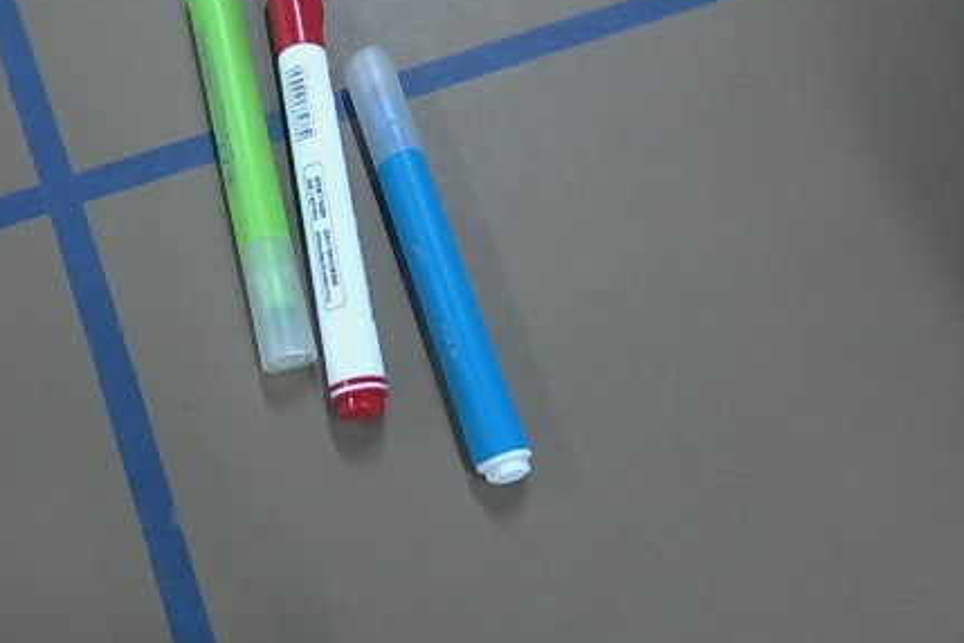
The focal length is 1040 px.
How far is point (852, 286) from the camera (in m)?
0.302
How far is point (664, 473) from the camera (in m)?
0.283
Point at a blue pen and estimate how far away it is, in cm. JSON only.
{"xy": [493, 428], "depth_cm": 27.4}
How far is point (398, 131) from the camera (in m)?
0.303
